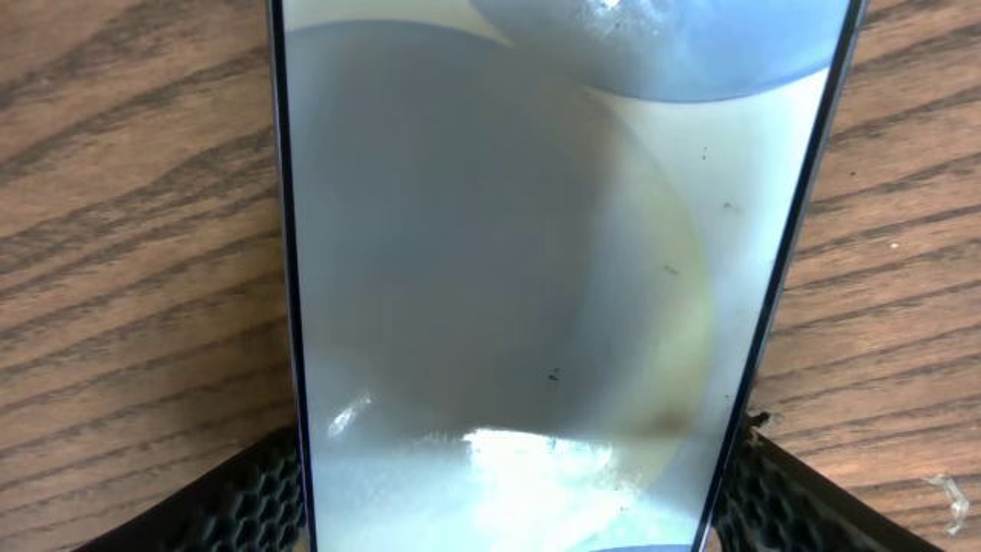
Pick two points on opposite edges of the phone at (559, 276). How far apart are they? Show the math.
Actual size ≈ 7.6 cm
Edges: (288, 276), (782, 276)
Apparent size = 782 - 288 = 494 px
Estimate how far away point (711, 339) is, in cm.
7.9
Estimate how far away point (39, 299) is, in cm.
8.7
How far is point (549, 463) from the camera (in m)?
0.088
